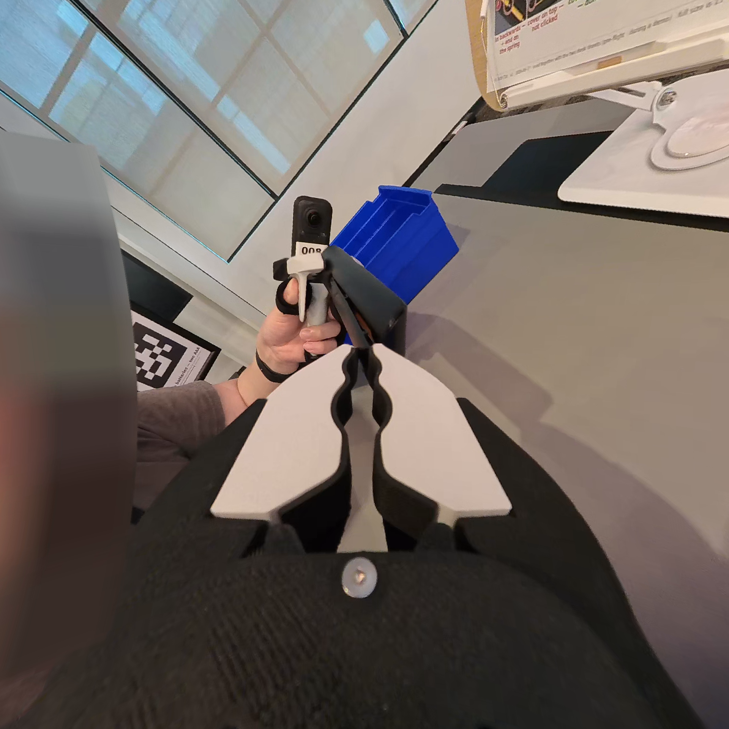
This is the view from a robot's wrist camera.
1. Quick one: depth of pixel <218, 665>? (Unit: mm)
41
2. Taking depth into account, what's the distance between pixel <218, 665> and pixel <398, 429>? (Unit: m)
0.057
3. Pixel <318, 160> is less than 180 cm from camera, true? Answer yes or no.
No
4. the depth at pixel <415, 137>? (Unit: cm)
261.2
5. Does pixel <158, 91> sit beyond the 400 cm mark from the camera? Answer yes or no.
No
